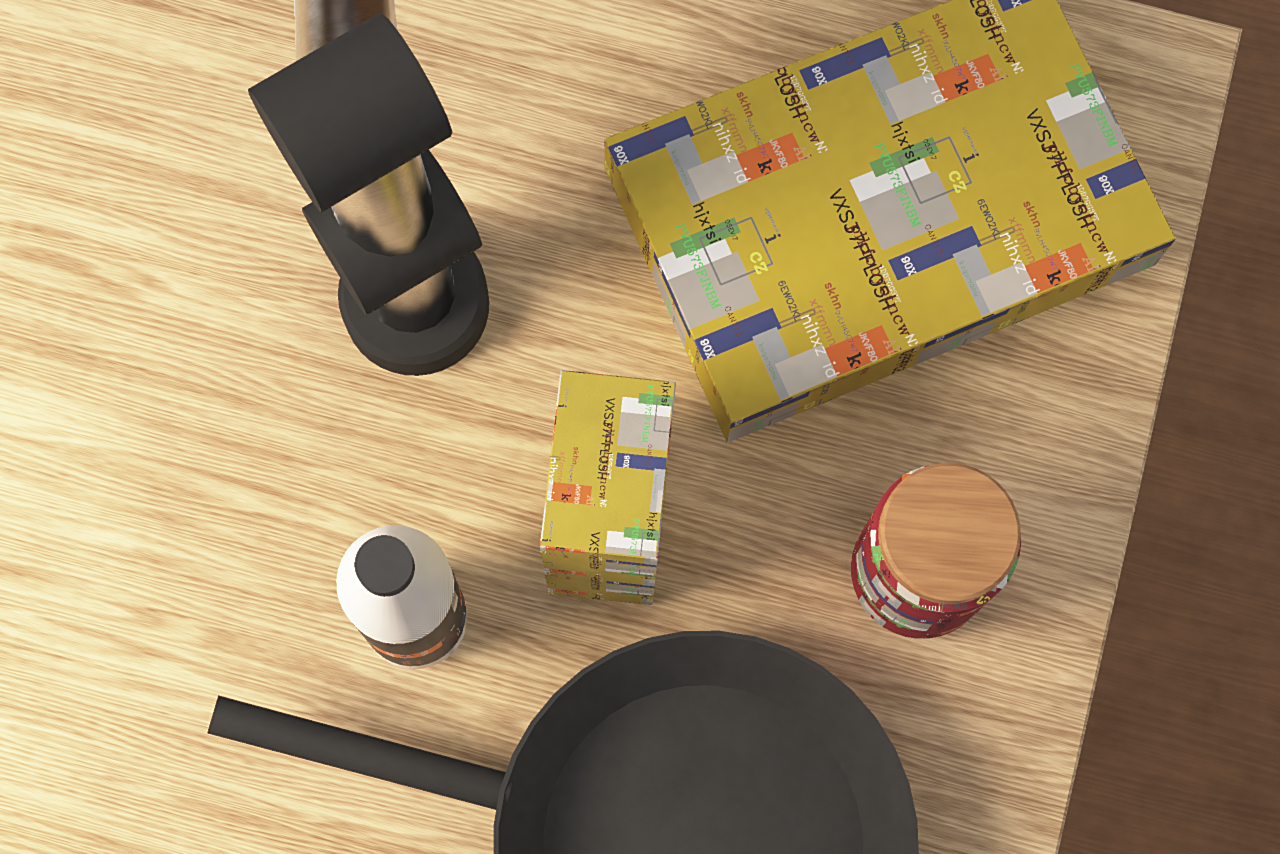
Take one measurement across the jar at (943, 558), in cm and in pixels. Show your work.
Physical size ≈ 8.0 cm
Opposite edges: (882, 497), (986, 602)
Size in the image = √((986 − 882)² + (602 − 497)²) = 148 px
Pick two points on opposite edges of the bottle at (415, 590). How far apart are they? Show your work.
Physical size ≈ 5.9 cm
Opposite edges: (353, 622), (452, 572)
Size in the image = √((452 − 353)² + (622 − 572)²) = 111 px
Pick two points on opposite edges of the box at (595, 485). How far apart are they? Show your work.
Physical size ≈ 6.1 cm
Opposite edges: (548, 481), (663, 493)
Size in the image = √((663 − 548)² + (493 − 481)²) = 116 px
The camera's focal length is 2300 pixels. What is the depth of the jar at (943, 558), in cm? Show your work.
Depth = focal length × physical size ÷ size in the image = 2300 × 8.0 ÷ 148 = 124.3 cm
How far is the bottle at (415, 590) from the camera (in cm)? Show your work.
Depth = focal length × physical size ÷ size in the image = 2300 × 5.9 ÷ 111 = 122.3 cm
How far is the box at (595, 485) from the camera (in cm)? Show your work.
Depth = focal length × physical size ÷ size in the image = 2300 × 6.1 ÷ 116 = 120.9 cm
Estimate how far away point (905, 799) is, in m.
1.299
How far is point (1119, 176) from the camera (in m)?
1.370
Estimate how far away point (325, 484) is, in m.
1.380
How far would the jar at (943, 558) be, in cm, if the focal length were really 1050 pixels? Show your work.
Depth = focal length × physical size ÷ size in the image = 1050 × 8.0 ÷ 148 = 56.8 cm
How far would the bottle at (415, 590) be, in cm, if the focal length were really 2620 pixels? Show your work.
Depth = focal length × physical size ÷ size in the image = 2620 × 5.9 ÷ 111 = 139.3 cm
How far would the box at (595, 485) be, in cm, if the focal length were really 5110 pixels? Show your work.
Depth = focal length × physical size ÷ size in the image = 5110 × 6.1 ÷ 116 = 268.7 cm
